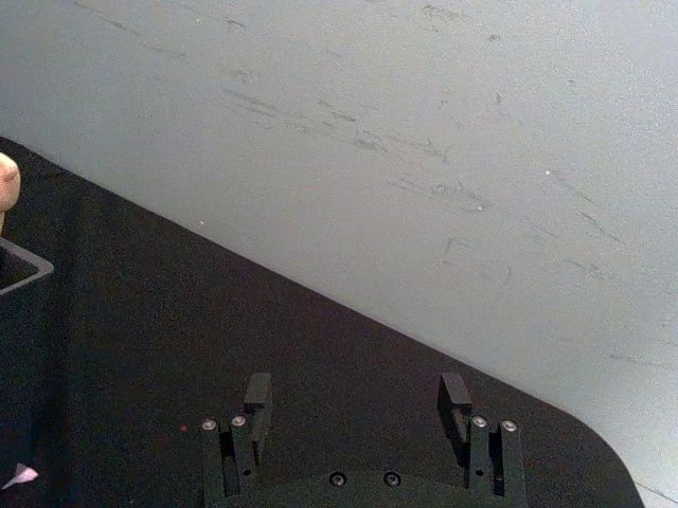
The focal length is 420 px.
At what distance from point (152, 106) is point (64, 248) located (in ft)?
0.57

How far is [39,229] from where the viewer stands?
14.73 inches

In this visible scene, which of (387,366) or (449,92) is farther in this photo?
(387,366)

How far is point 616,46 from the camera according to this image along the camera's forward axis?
12.26 inches

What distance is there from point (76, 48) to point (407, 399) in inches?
19.17

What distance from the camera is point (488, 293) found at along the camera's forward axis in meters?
0.41

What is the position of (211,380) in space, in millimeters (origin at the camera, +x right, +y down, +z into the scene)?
(-91, 92, 303)

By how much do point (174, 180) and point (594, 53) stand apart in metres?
0.41

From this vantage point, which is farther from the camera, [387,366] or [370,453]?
[387,366]

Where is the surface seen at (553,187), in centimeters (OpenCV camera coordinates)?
(18.8, -5.8, 35.8)

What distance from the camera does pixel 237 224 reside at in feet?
1.50

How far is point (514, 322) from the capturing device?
1.347 feet

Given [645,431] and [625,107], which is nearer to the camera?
[625,107]

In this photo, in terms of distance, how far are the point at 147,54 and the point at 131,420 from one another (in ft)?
1.15

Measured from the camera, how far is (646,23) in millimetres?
302

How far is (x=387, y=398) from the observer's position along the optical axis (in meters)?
0.35

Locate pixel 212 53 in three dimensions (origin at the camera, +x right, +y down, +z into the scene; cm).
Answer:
(-11.9, -19.4, 39.9)

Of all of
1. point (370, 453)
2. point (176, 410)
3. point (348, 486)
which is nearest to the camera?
point (348, 486)

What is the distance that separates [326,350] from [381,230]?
0.13 meters

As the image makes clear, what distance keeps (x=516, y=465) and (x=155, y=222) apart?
42.5 centimetres

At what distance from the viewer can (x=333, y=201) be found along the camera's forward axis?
41.8 cm

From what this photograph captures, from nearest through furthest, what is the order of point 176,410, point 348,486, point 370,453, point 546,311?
point 348,486 → point 176,410 → point 370,453 → point 546,311

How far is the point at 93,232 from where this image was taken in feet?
1.31
